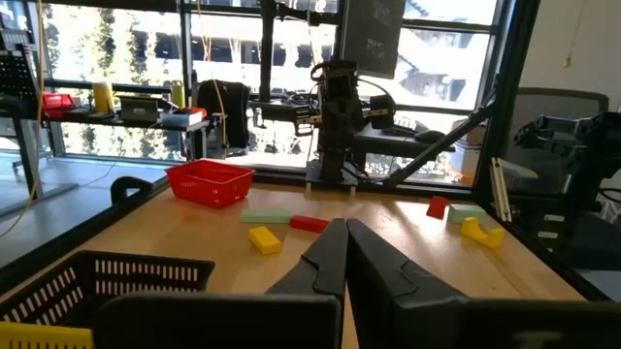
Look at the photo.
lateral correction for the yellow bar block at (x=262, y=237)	left
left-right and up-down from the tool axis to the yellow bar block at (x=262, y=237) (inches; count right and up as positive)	(-4, -8)
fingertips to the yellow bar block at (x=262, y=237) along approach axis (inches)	13
